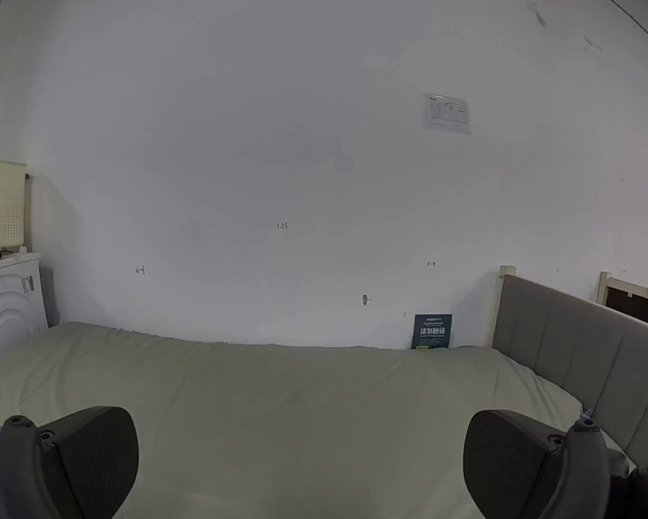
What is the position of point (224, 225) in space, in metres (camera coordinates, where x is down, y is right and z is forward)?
(-0.140, -0.397, 1.122)

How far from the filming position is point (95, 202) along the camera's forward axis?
42.83 inches

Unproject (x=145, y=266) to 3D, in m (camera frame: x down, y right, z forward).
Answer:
(0.024, -0.783, 1.128)

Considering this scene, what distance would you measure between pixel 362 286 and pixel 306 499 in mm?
847

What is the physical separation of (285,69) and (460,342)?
55.16 inches

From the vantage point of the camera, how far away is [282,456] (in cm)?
51.0

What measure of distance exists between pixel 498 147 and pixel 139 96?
164.1cm

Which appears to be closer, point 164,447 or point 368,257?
point 164,447

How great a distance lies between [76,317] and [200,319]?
76.4cm

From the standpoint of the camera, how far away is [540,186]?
113.9cm

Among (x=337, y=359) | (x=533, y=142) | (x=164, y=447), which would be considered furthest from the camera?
(x=533, y=142)

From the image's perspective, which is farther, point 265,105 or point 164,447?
point 265,105

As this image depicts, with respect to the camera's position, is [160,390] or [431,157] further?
[431,157]

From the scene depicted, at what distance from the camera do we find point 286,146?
109.6cm

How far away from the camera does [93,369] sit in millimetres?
704

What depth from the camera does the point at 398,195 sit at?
3.716 feet

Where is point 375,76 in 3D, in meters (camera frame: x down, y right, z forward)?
(-0.764, 0.227, 1.071)

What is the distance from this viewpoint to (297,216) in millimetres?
1129

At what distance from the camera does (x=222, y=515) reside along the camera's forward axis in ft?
1.124

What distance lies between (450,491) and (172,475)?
20.96 inches

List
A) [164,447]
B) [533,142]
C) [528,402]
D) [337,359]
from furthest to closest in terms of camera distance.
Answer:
[533,142], [337,359], [528,402], [164,447]

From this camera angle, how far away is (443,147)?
1.114 m

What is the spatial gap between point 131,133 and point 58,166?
519 mm
